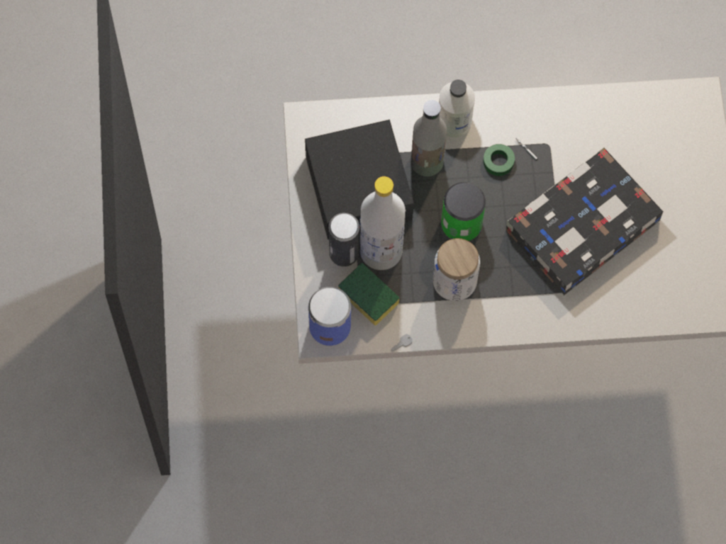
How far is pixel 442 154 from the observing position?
3826 mm

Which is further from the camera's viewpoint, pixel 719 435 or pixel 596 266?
pixel 719 435

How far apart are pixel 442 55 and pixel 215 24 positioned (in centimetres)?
50.9

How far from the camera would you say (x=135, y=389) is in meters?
3.836

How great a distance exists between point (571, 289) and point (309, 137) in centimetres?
54.2

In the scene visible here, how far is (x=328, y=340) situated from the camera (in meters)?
3.746

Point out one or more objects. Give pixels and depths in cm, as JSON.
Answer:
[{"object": "can", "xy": [463, 211], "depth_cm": 374.9}]

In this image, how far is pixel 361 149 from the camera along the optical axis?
3821mm

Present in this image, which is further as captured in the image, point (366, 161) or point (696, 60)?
point (696, 60)

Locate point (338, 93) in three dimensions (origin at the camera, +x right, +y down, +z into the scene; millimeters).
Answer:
(-54, -391, 4692)

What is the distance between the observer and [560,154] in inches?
153.99

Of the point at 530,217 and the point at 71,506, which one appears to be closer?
the point at 530,217

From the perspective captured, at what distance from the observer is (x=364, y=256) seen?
380.6 cm

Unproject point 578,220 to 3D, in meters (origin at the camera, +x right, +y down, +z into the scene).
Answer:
(0.385, -0.092, 3.813)

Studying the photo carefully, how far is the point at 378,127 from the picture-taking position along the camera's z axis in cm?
383.6

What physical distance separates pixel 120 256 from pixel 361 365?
109.6cm

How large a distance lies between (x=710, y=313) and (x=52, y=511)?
1.431 m

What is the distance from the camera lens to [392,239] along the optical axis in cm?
369.9
